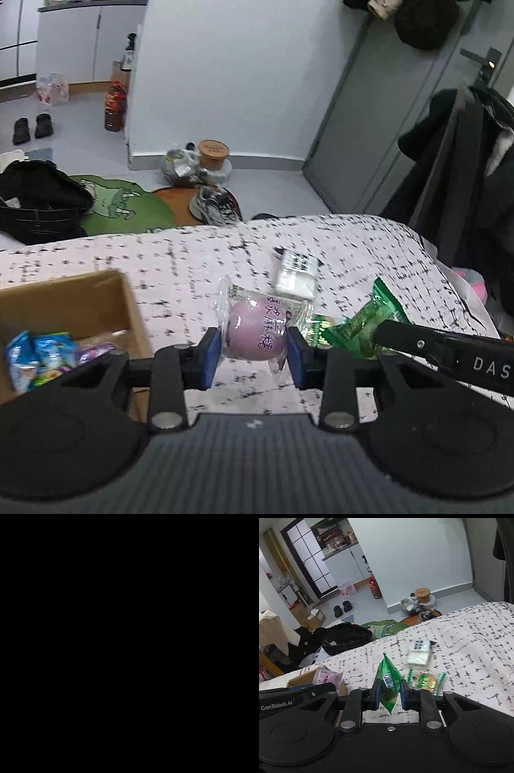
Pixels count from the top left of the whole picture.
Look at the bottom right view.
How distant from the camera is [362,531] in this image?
2.972 ft

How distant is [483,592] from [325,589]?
2.969 meters

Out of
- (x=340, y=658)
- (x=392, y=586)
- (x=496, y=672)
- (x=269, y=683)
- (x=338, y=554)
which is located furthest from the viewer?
(x=338, y=554)

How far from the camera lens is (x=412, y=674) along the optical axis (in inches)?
12.58

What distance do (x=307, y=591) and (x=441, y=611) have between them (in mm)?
2845

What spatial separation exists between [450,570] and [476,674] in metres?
1.245

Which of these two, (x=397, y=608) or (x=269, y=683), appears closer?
(x=269, y=683)

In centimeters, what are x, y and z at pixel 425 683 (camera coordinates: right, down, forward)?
(7.6, 7.6, 27.8)

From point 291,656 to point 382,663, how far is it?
4.676 feet

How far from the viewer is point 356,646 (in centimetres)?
108.5

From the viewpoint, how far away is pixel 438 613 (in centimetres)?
115.7

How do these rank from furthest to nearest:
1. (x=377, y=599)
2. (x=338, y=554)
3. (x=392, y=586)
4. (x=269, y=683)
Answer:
(x=338, y=554) > (x=377, y=599) > (x=392, y=586) > (x=269, y=683)

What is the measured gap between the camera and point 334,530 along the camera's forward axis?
6.412 feet

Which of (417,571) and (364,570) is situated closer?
(417,571)

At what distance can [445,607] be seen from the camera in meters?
1.211

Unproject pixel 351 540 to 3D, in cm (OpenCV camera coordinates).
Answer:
(-57.9, -169.6, 186.7)

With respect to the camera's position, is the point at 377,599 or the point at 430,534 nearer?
the point at 430,534

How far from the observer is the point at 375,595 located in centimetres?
171.4

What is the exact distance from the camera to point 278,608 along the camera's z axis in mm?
1337

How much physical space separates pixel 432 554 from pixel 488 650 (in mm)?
1153

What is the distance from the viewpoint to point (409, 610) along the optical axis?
118.0cm

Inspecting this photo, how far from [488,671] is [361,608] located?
5.512ft

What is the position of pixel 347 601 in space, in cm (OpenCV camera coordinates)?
(-52.2, -58.5, 186.3)
